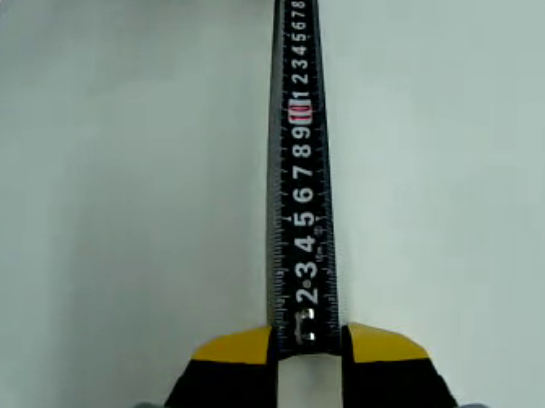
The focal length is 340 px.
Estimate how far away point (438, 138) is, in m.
0.173
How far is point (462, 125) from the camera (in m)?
0.178
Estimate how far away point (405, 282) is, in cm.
14.1
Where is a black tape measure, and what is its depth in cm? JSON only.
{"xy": [301, 251], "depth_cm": 12.5}
